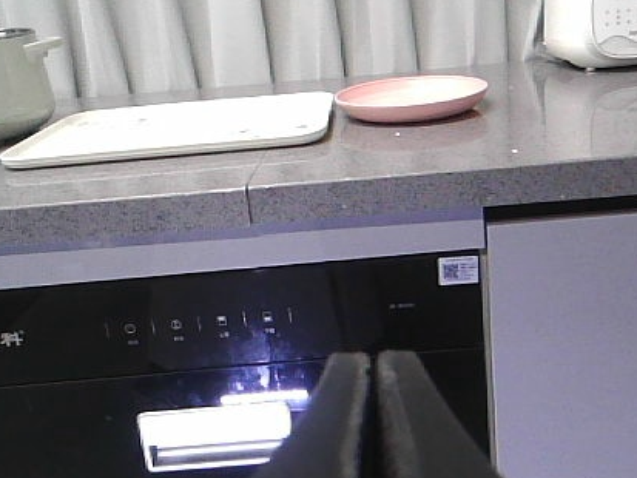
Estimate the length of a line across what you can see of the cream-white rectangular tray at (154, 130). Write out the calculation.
True size ~ 38.5 cm
Edges: (19, 142), (329, 115)
Apparent size = sqrt((329 - 19)**2 + (142 - 115)**2) = 311 px
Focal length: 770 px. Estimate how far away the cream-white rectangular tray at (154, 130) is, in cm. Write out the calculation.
Distance from the camera = focal length * true size / apparent size = 770 * 38.5 / 311 = 95.3 cm
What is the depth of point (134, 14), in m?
1.322
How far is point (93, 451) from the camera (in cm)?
85.0
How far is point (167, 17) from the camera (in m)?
1.298
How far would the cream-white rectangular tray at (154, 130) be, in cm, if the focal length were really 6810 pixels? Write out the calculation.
Distance from the camera = focal length * true size / apparent size = 6810 * 38.5 / 311 = 843.0 cm
